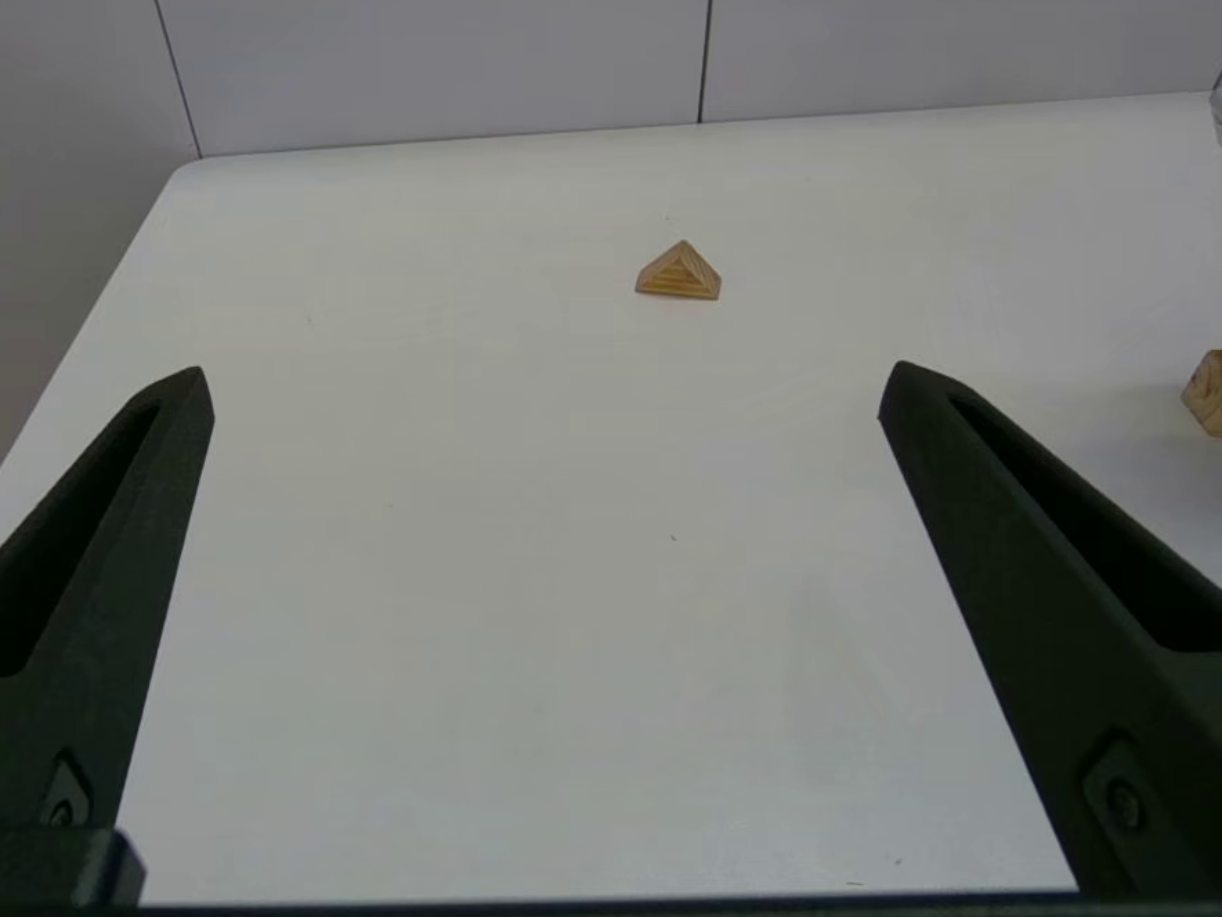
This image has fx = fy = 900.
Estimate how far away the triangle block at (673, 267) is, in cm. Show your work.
Actual span ≈ 3.9 cm
Edges: (648, 265), (715, 272)
Apparent span = √((715 - 648)² + (272 - 265)²) = 67 px
Depth = focal length · actual span / apparent span = 900 · 3.9 / 67 = 52.4 cm
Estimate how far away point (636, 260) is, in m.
0.556
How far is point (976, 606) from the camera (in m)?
0.102
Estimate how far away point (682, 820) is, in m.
0.288
